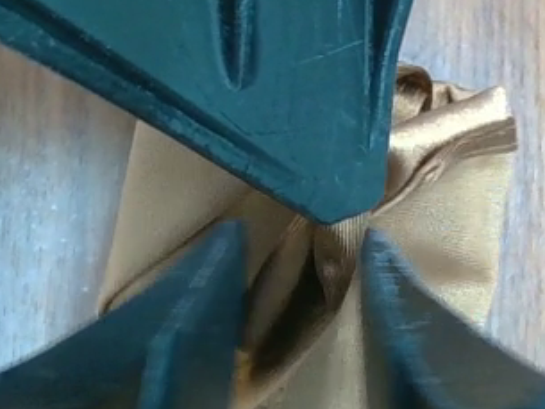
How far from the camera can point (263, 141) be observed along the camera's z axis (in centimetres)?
9.5

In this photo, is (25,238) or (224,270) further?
(25,238)

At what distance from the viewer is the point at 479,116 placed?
16.1 cm

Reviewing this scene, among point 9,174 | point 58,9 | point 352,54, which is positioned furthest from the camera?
point 9,174

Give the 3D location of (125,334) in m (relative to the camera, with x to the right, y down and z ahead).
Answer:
(-0.017, 0.016, 0.088)

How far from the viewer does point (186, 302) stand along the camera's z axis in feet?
0.34

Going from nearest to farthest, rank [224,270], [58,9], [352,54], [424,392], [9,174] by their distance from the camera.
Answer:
1. [424,392]
2. [58,9]
3. [352,54]
4. [224,270]
5. [9,174]

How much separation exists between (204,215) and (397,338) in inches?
3.15

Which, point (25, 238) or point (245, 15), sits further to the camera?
point (25, 238)

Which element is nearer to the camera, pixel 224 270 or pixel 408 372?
pixel 408 372

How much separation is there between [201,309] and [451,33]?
4.93 inches

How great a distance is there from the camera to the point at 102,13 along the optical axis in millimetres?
76

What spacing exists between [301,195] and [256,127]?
0.048ft

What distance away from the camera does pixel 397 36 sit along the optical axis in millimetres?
93

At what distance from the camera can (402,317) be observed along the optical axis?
9.6 centimetres

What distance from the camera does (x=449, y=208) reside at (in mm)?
173

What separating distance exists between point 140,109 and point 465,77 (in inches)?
5.19

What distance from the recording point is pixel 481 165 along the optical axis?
173 millimetres

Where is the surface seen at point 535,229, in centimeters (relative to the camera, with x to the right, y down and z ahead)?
(7.5, 0.7, 19.4)

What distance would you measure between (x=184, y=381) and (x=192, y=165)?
0.315 feet

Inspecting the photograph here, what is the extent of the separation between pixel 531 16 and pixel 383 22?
0.12m

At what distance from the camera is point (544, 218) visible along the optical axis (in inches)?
7.65

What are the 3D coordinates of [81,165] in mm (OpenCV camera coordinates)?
(-46, -10, 173)
